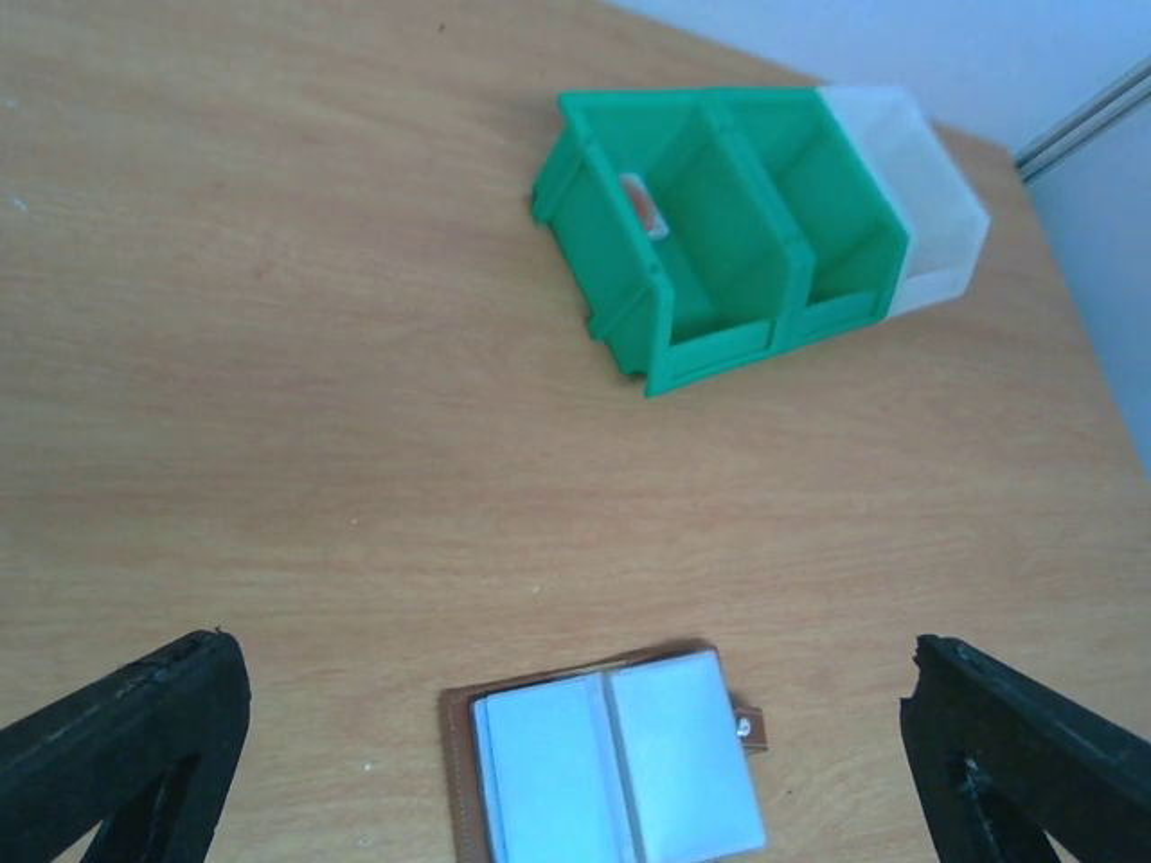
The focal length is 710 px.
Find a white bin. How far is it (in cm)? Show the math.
Position in the image: (912, 169)
Edges: (883, 88), (949, 300)
Apparent span = √((949 − 883)² + (300 − 88)²) = 222 px
Actual span ≈ 18.6 cm
Distance = focal length × actual span / apparent span = 710 × 18.6 / 222 = 59.5 cm
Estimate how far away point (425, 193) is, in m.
0.44
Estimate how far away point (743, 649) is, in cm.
40.7
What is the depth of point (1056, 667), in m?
0.51
